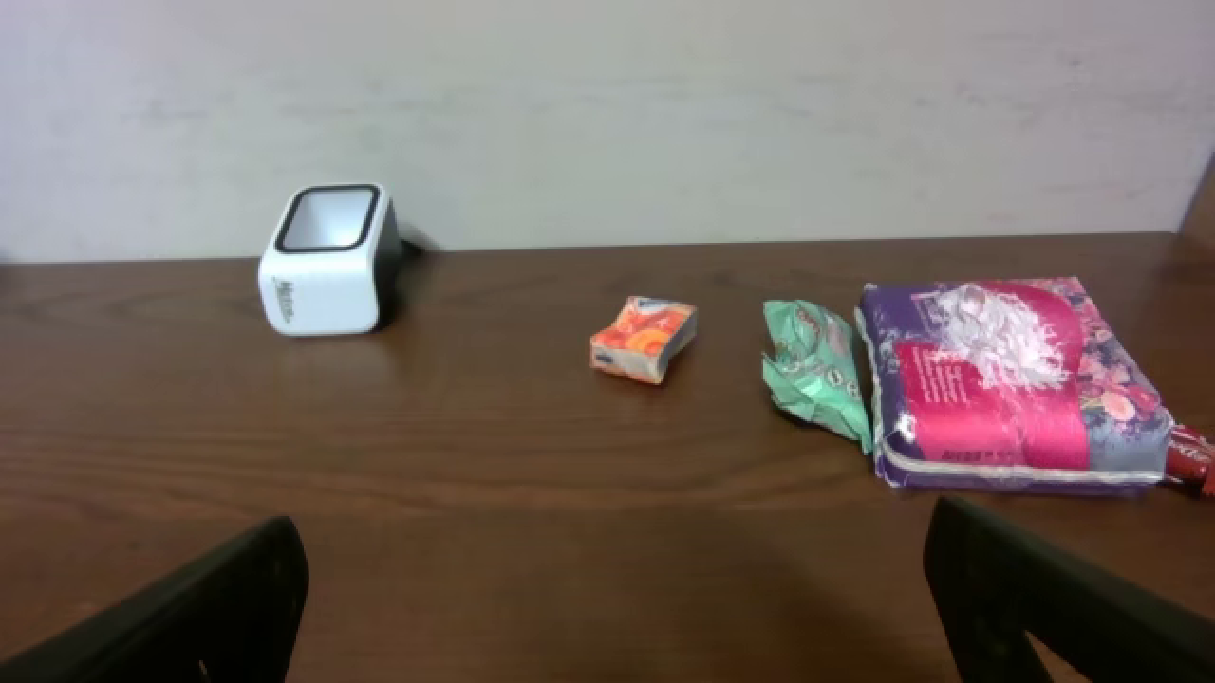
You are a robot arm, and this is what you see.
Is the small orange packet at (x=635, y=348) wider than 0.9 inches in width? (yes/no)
yes

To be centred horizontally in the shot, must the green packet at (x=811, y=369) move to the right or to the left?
left

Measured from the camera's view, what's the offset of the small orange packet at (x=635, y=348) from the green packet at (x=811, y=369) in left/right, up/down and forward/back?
left by 4.0 inches, up by 0.5 inches, forward by 1.6 inches

